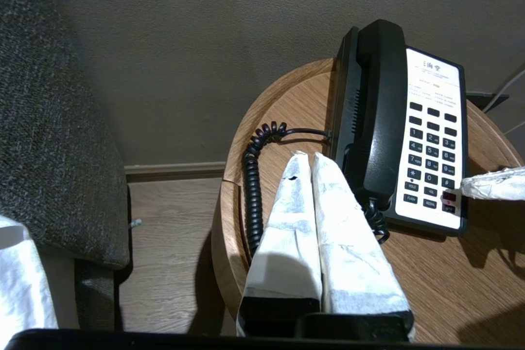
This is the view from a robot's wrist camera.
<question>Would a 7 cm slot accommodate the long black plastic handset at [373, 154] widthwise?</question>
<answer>Yes</answer>
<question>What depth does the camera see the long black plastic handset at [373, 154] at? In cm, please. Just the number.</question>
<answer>28.7</answer>
